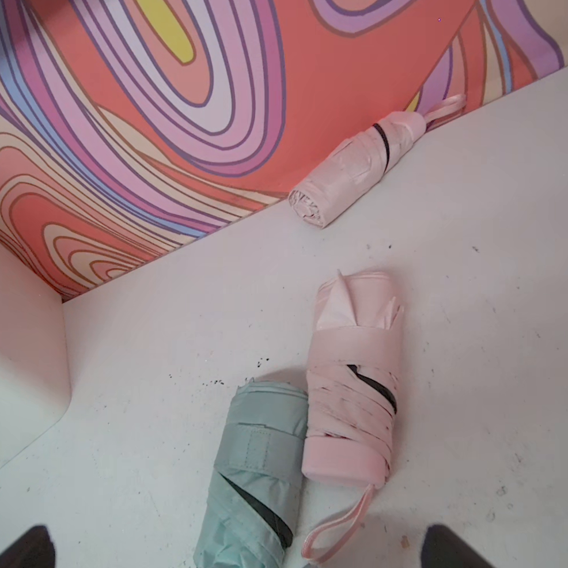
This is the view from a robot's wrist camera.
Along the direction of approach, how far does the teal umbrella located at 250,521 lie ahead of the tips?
11.6 centimeters more.
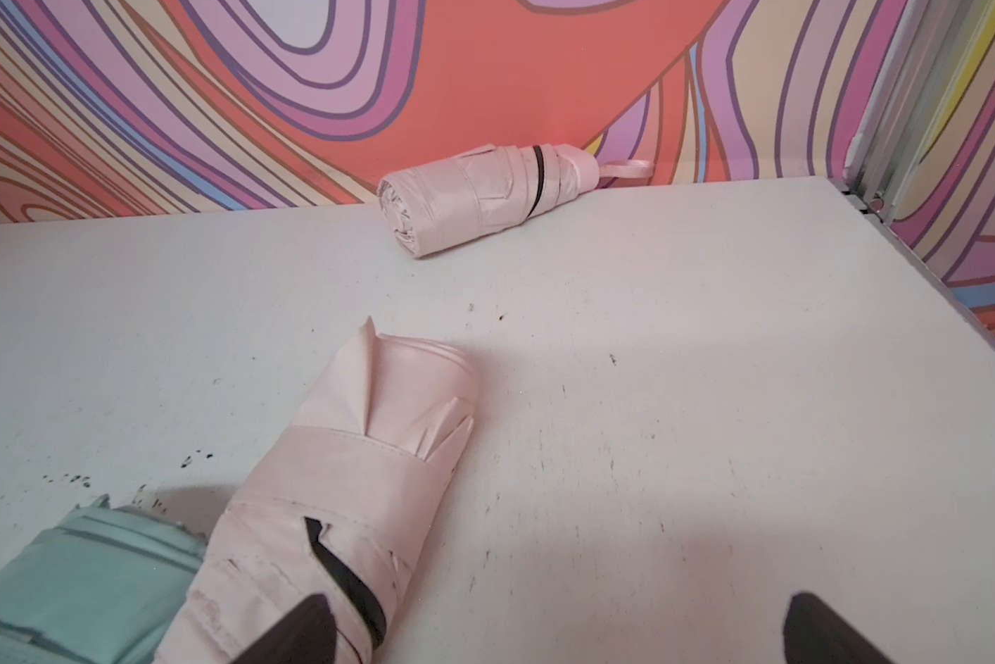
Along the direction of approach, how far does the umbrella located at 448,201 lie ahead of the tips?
24.9 centimeters more.
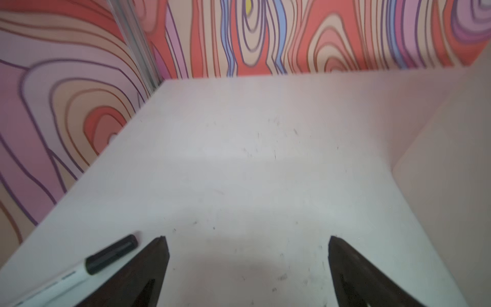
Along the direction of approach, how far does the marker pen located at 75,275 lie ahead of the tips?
2.6 centimeters more.
